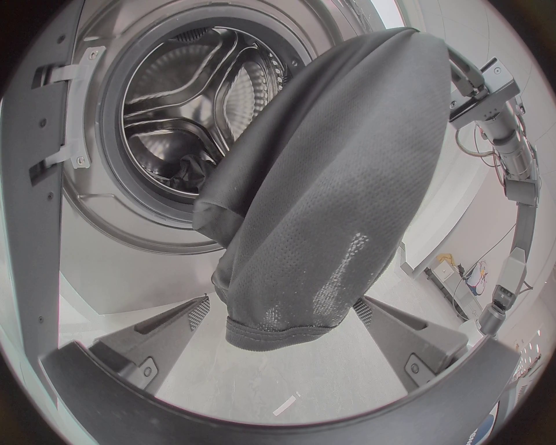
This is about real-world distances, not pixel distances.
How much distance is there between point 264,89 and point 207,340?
760 millimetres

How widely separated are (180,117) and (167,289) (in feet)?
1.46

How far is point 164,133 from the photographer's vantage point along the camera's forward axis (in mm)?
317

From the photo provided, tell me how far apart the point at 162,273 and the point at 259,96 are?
0.56 metres

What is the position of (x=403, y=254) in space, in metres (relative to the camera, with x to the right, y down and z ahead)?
(1.626, 0.425, 1.568)

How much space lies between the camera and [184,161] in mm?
318

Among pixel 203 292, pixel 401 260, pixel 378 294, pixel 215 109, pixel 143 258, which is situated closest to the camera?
pixel 143 258

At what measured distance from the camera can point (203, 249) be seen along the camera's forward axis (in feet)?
0.93

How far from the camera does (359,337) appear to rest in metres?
0.51

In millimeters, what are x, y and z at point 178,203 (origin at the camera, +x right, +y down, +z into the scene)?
(-171, -31, 230)

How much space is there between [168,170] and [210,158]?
0.469 ft

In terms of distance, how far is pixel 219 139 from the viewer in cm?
42.3

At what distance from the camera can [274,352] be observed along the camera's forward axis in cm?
37.1

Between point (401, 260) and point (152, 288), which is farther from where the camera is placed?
point (401, 260)

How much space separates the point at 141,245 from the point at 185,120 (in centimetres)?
34.2

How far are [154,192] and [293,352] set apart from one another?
0.56 meters

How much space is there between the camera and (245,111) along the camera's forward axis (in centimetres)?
41.4

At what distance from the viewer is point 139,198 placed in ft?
0.50

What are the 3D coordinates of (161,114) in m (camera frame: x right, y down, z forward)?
(-0.303, -0.280, 0.276)

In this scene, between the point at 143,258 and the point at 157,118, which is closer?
the point at 143,258

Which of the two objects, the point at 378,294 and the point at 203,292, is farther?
the point at 378,294

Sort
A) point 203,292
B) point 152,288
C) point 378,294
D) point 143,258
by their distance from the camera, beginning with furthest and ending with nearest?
point 378,294 → point 203,292 → point 152,288 → point 143,258

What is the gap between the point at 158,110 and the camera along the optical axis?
264 mm
